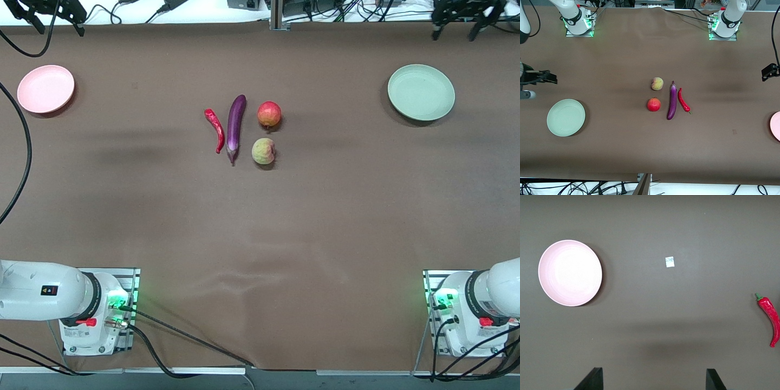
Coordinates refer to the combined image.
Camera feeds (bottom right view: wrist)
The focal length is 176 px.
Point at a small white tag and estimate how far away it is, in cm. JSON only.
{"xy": [670, 261], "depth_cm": 53.0}
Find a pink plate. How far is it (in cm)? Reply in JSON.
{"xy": [570, 272], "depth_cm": 54.2}
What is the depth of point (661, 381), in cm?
57.6
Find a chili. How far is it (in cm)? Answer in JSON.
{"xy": [777, 324], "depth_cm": 51.9}
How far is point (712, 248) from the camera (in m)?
0.519
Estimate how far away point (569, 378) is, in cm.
59.2
